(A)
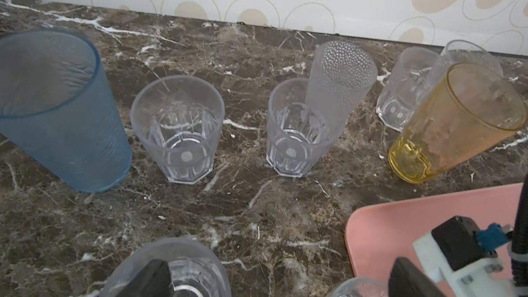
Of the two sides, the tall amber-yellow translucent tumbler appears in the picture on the right.
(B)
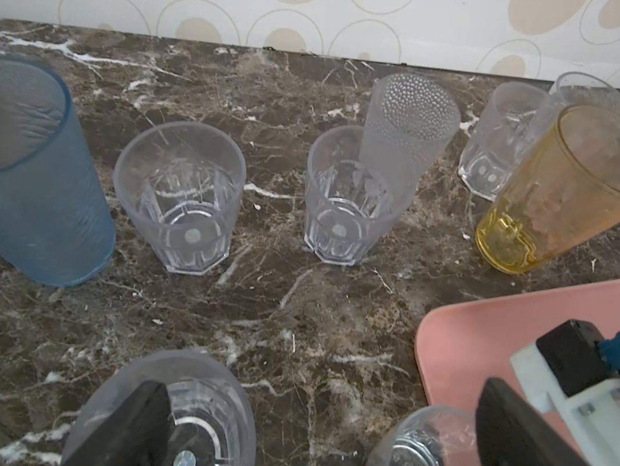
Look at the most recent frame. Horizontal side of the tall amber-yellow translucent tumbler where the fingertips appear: left
